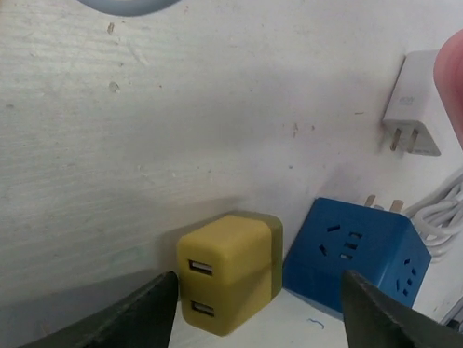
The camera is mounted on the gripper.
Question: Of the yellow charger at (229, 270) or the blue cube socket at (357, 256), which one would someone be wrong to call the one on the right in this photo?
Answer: the yellow charger

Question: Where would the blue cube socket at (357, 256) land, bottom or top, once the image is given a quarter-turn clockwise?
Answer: bottom

